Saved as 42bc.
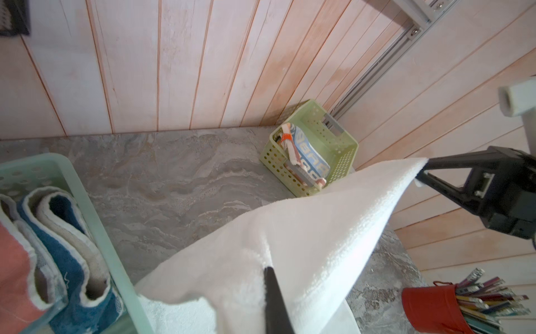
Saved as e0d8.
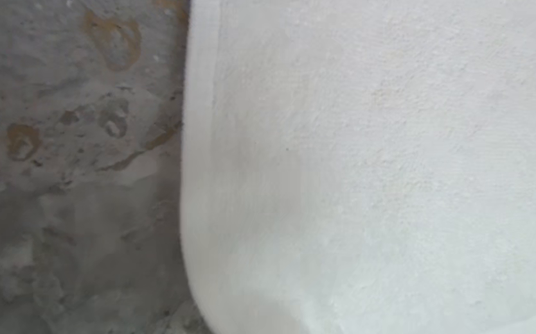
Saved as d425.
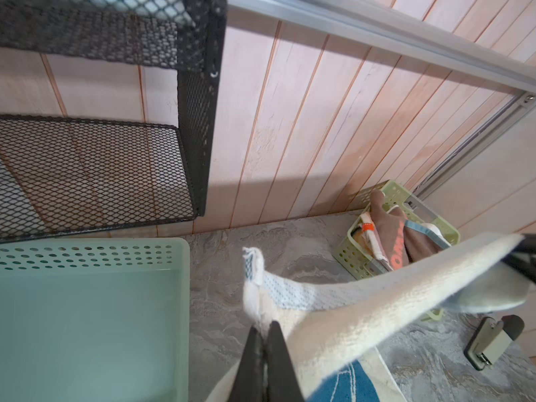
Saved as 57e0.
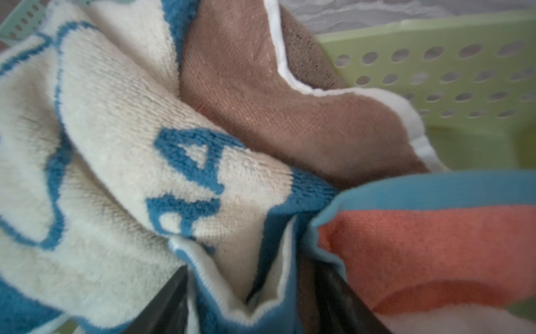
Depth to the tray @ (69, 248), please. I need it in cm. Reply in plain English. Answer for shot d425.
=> It's 30.0 cm away.
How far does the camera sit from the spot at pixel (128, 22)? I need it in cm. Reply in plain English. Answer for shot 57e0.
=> It's 8.5 cm away.
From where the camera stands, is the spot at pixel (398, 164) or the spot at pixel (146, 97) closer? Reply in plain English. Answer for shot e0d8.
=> The spot at pixel (146, 97) is the nearer one.
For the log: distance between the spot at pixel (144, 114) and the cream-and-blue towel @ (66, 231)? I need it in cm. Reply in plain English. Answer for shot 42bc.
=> approx 22.3 cm
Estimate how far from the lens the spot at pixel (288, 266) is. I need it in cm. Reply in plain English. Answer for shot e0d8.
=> Estimated at 15.4 cm.
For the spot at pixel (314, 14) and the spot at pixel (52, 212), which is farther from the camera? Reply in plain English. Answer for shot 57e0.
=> The spot at pixel (314, 14) is deeper.
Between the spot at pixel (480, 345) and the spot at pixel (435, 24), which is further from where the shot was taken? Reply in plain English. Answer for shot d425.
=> My answer is the spot at pixel (480, 345).
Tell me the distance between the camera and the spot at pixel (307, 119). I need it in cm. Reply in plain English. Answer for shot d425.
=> Around 36.1 cm.
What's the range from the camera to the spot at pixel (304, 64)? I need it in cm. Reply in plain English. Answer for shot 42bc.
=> Maybe 46.7 cm.
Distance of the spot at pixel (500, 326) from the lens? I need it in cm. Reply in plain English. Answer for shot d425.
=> About 48.1 cm.
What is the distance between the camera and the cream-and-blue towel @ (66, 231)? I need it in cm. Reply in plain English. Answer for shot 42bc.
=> Around 21.5 cm.
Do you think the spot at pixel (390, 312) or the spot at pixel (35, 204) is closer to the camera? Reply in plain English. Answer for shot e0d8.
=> The spot at pixel (35, 204), it seems.
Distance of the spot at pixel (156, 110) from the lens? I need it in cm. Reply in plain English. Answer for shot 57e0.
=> Estimated at 7.6 cm.
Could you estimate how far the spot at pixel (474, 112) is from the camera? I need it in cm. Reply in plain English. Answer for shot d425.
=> Looks like 52.8 cm.
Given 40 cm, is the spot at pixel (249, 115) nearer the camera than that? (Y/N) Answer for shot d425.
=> Y
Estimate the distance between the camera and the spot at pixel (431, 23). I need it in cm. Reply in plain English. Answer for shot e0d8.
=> About 16.5 cm from the camera.
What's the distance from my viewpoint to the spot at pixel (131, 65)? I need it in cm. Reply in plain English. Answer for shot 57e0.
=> Its depth is about 7.7 cm.
